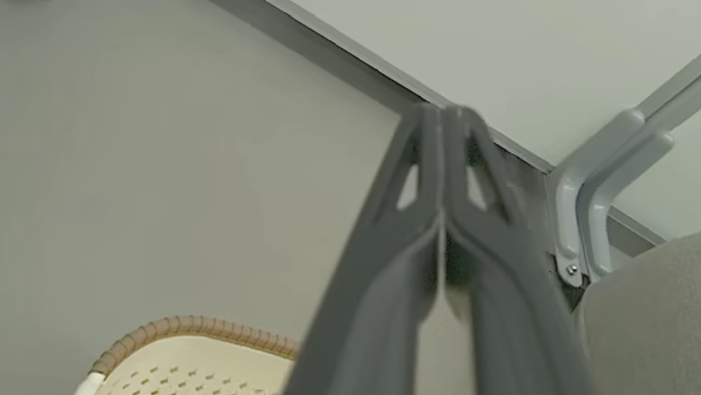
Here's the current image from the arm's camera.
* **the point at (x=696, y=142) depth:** 913 mm
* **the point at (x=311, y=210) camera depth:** 773 mm
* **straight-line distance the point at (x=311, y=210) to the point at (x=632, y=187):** 533 mm
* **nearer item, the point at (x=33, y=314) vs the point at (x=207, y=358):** the point at (x=207, y=358)
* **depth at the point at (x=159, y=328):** 426 mm
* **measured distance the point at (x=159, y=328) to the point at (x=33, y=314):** 190 mm
